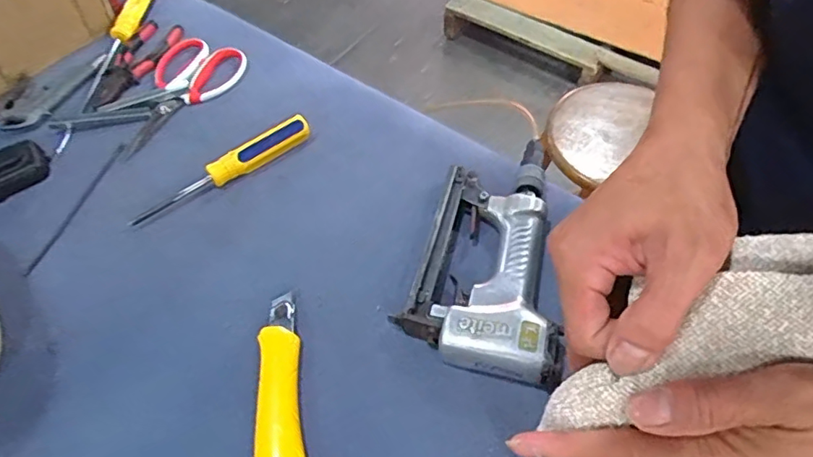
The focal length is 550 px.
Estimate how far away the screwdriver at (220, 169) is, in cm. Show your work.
Opposite edges: (130, 223), (308, 123)
True size across the view ~ 20.5 cm
Size in the image = sqrt((308 - 130)**2 + (223 - 123)**2) = 204 px
Distance from the camera = focal length * true size / size in the image = 550 * 20.5 / 204 = 55.3 cm
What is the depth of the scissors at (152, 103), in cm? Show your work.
Opposite edges: (49, 125), (247, 58)
True size across the view ~ 23.7 cm
Size in the image = sqrt((247 - 49)**2 + (125 - 58)**2) = 209 px
Distance from the camera = focal length * true size / size in the image = 550 * 23.7 / 209 = 62.4 cm
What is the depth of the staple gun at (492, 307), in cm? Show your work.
Opposite edges: (535, 139), (537, 387)
True size across the view ~ 22.1 cm
Size in the image = sqrt((537 - 535)**2 + (387 - 139)**2) = 248 px
Distance from the camera = focal length * true size / size in the image = 550 * 22.1 / 248 = 49.0 cm
